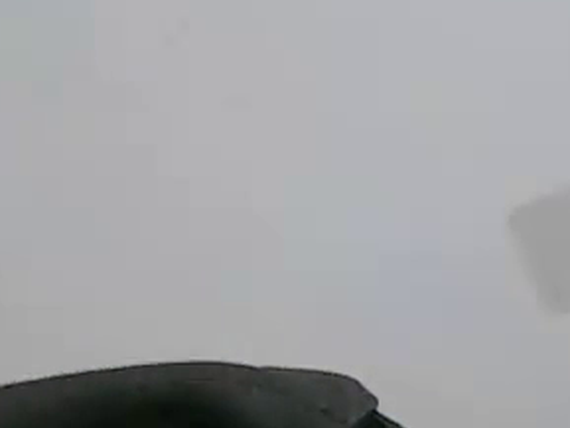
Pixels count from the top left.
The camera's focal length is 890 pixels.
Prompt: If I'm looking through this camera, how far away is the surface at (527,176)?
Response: 15.9in

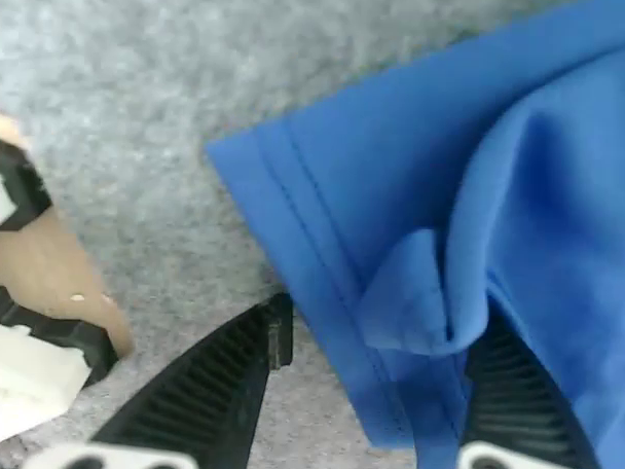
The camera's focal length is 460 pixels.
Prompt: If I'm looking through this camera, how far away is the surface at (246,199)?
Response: 3.8in

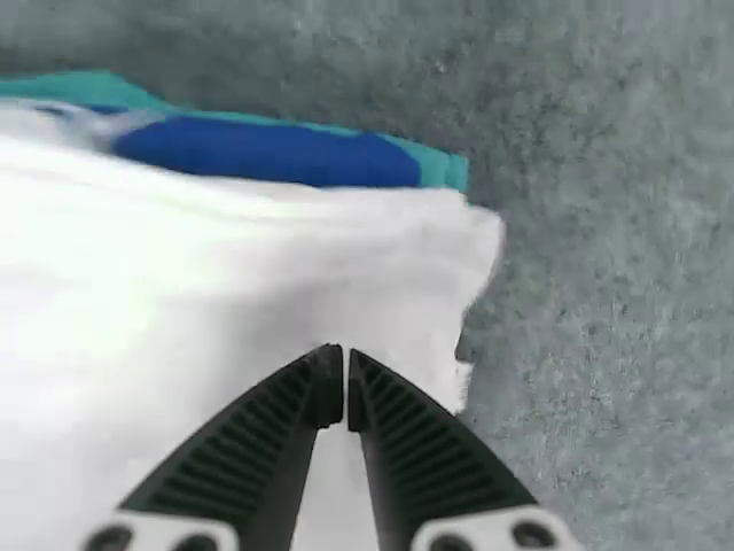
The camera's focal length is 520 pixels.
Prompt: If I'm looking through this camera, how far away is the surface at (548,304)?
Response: 7.7in

